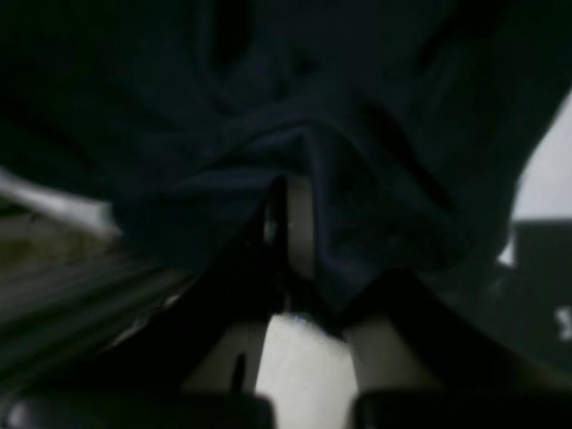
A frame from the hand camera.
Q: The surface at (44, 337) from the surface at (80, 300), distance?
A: Roughly 3.7 cm.
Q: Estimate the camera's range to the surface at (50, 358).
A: Roughly 27.0 cm.
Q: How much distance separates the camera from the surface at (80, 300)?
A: Roughly 29.1 cm.
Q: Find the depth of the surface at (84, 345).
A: Roughly 29.3 cm.
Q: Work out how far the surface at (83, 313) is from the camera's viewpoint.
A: Roughly 29.3 cm.
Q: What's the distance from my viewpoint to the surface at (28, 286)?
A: Roughly 28.1 cm.
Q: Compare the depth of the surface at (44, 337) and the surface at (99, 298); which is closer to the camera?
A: The surface at (44, 337).
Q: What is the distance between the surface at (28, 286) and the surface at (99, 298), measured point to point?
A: Roughly 5.3 cm.
